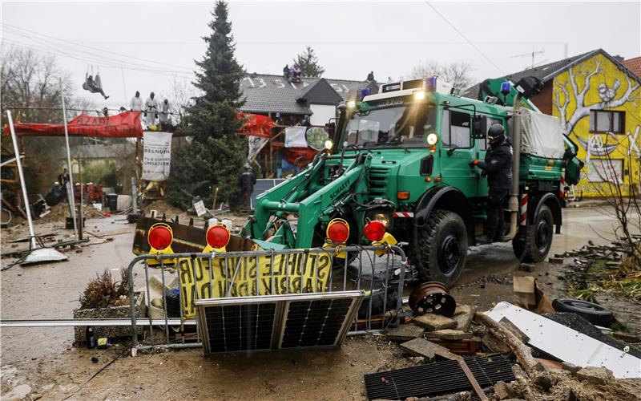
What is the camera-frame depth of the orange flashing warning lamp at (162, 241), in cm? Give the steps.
Opposite edges: (160, 222), (162, 265)
Physical span parallel to the image plane ≈ 36.3 cm
Apparent span = sqrt((162 - 160)^2 + (265 - 222)^2) = 43 px
Focal length ≈ 400 px
Distance = focal length * physical span / apparent span = 400 * 36.3 / 43 = 337.7 cm
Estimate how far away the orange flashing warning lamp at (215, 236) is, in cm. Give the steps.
Opposite edges: (217, 223), (217, 251)
Physical span parallel to the image plane ≈ 23.8 cm
Apparent span = 251 - 223 = 28 px
Distance = focal length * physical span / apparent span = 400 * 23.8 / 28 = 340.0 cm
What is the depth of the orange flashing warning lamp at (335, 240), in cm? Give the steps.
Opposite edges: (341, 218), (336, 258)
Physical span parallel to the image plane ≈ 38.3 cm
Apparent span = sqrt((341 - 336)^2 + (258 - 218)^2) = 40 px
Distance = focal length * physical span / apparent span = 400 * 38.3 / 40 = 383.0 cm
